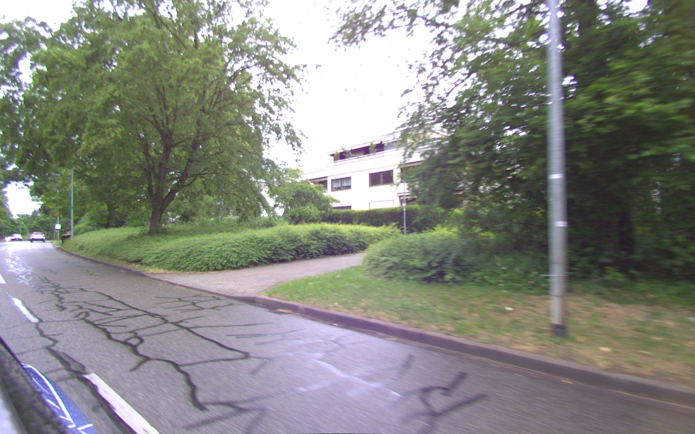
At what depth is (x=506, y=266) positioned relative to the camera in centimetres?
705

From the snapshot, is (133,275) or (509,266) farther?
(133,275)

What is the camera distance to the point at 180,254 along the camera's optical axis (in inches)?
499

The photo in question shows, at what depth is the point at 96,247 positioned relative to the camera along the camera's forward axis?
19918mm

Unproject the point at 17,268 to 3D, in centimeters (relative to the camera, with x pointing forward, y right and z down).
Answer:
(1424, -1280, 203)

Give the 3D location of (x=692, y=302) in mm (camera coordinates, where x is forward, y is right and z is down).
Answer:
(5269, 5113, 1228)

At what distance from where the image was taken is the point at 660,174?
5.04 metres

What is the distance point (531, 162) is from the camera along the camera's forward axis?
20.6 feet

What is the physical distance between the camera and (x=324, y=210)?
78.9 feet

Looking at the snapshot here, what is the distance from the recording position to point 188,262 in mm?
12401

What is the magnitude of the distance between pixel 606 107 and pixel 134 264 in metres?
15.8

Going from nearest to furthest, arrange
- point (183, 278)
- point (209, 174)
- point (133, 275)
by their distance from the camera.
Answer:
point (183, 278) < point (133, 275) < point (209, 174)

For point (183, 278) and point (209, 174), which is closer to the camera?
point (183, 278)

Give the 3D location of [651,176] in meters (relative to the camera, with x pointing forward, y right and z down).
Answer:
(4.91, 4.20, -0.52)

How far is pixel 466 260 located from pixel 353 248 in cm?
1010

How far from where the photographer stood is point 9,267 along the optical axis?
49.5ft

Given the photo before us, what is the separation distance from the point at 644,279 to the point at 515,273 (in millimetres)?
1960

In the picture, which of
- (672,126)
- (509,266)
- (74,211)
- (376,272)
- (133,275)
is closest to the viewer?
(672,126)

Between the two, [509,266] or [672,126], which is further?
[509,266]

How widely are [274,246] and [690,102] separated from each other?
1199 cm

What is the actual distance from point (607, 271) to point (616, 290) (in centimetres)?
71

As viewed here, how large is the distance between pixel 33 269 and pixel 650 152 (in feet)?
61.2

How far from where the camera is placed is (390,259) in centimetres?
865
